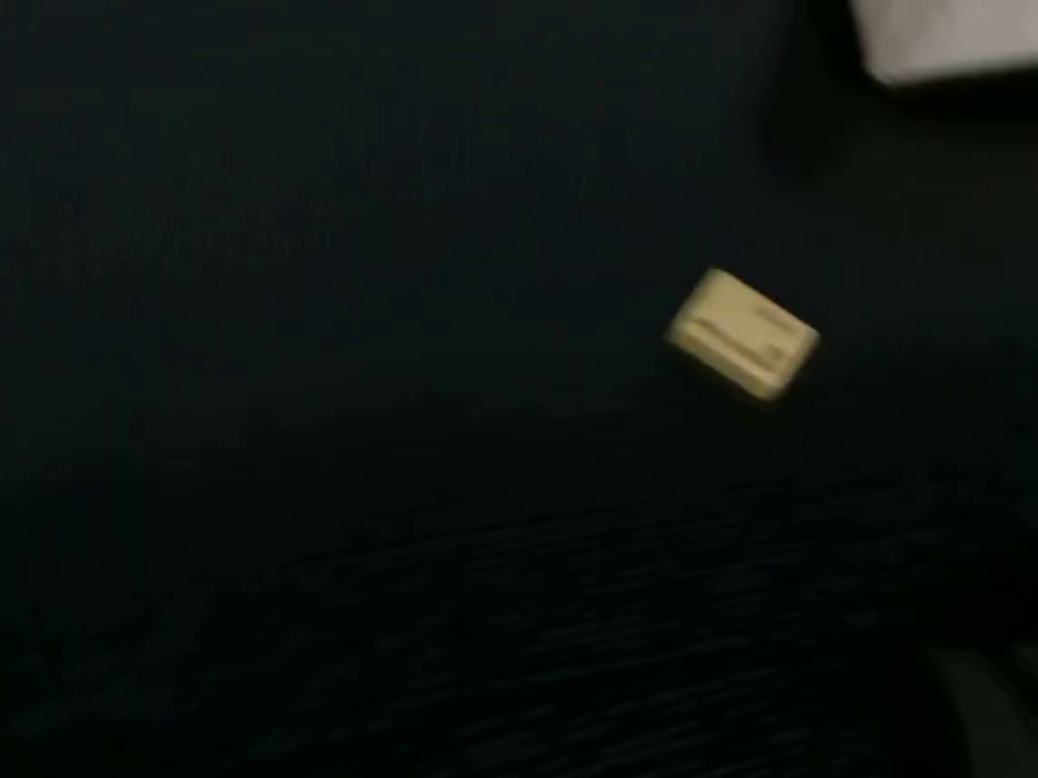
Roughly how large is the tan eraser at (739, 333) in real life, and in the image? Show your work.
Physical span: about 3.8 cm
Opposite edges: (689, 300), (796, 372)
Span in the image = sqrt((796 - 689)^2 + (372 - 300)^2) = 129 px
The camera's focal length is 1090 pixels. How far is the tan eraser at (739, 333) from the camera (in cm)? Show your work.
Distance = focal length * physical span / span in the image = 1090 * 3.8 / 129 = 32.1 cm
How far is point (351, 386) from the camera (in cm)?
31.1
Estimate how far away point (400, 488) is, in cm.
30.4
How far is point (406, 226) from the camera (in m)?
0.329
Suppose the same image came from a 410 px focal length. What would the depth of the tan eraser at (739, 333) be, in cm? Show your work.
Distance = focal length * physical span / span in the image = 410 * 3.8 / 129 = 12.1 cm
